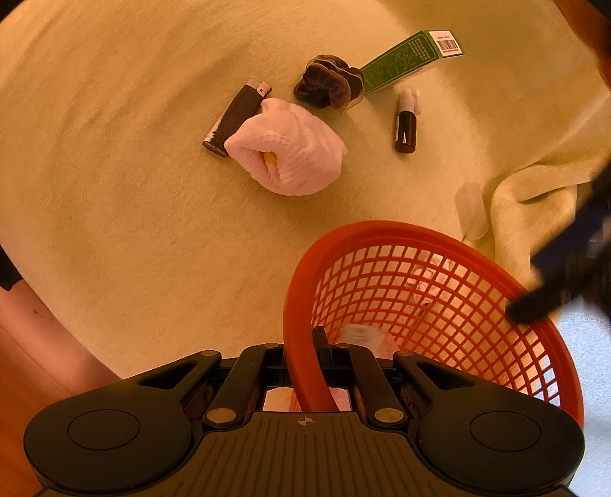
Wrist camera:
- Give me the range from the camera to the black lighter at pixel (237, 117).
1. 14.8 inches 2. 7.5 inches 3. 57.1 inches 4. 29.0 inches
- 2.
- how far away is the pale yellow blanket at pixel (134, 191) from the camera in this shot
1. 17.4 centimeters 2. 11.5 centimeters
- 1.
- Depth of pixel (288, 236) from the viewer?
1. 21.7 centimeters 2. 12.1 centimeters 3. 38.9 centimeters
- 1.
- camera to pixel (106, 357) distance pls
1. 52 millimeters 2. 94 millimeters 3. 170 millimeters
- 3.
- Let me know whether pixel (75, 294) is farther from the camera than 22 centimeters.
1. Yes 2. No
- 2.
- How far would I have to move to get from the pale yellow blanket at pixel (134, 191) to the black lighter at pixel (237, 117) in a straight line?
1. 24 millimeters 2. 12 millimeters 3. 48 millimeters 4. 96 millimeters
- 4.
